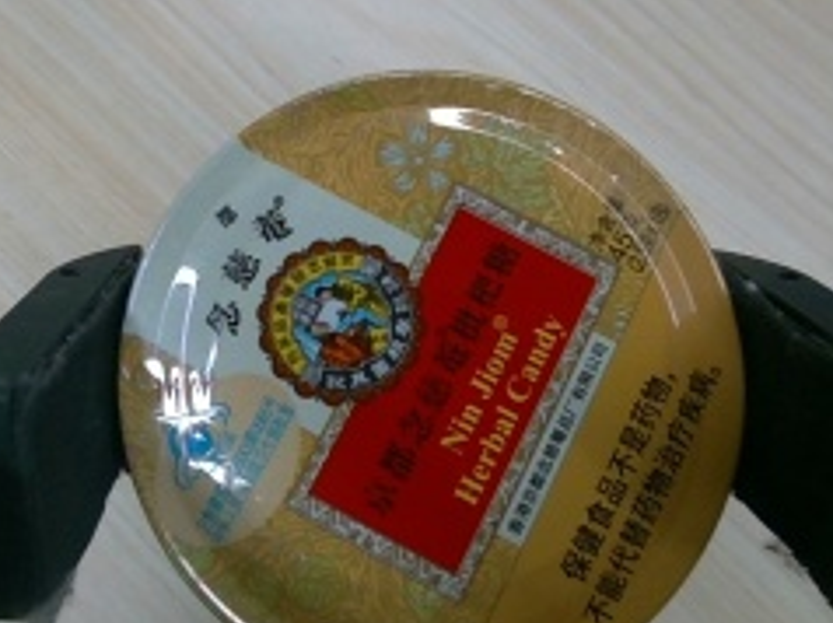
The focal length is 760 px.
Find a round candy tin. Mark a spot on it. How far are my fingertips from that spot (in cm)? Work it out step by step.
Where the fingertips would meet: pixel (409, 292), depth: about 11.2 cm
Round candy tin: pixel (428, 386), depth: about 7.4 cm
Forward = object depth - fingertip depth = 7.4 - 11.2 = -3.8 cm
Right of the fingertips: about -0.1 cm
Down from the fingertips: about 0.7 cm
Distance = sqrt(forward^2 + right^2 + down^2) = sqrt((-3.8)^2 + (-0.1)^2 + 0.7^2) = 3.9 cm
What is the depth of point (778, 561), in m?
0.159
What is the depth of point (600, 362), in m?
0.075
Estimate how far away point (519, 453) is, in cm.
7.4
